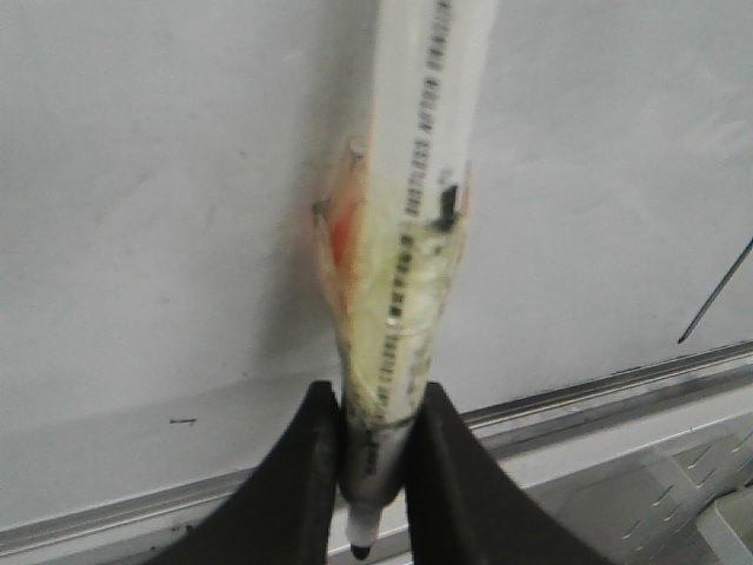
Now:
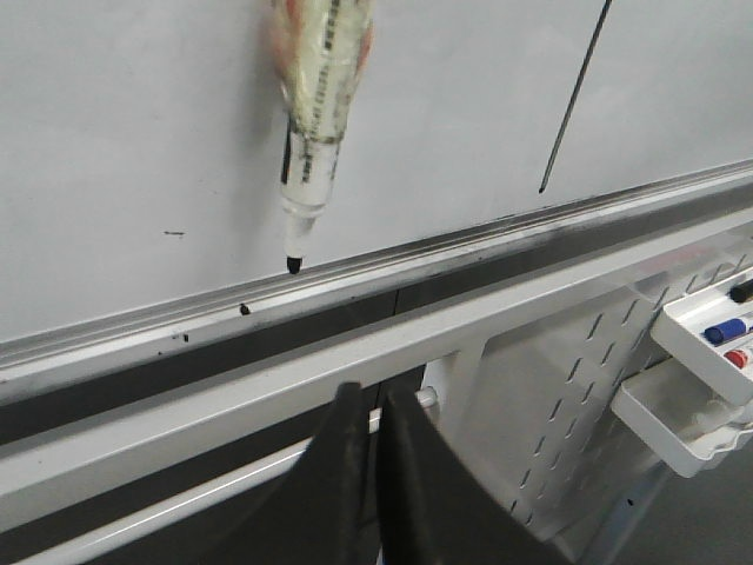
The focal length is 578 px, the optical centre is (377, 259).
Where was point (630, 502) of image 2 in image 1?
out of view
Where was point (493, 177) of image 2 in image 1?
[624, 331]
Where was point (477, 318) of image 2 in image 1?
[565, 471]
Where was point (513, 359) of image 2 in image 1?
[597, 492]
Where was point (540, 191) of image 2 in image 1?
[679, 341]
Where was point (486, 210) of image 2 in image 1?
[605, 364]
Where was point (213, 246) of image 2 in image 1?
[235, 430]
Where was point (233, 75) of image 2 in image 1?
[284, 246]
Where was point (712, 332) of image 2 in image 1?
out of view
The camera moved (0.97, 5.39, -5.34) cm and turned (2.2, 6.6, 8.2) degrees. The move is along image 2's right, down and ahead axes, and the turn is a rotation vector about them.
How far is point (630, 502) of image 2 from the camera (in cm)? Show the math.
Match in image 1: out of view, so can't triangulate
Depth by eye ≈ 82.6 cm
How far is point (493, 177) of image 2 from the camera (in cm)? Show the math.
Match in image 1: (624, 331)
Lens distortion: small
With the camera's turn undone = (624, 331) rotated by (-2.2, -6.6, -8.2) degrees = (559, 320)
Shift in y = 320 − 177 = 143 px
Pixels from centre = 320 − 259 = 61 px
Depth = (focal length × move down − pixels from centre × move ahead) / shift = (578 × 5.39 − 61 × (-5.34)) / 143 = (3115.42 − (-325.74)) / 143 = 3441.16 / 143 = 24.1 cm
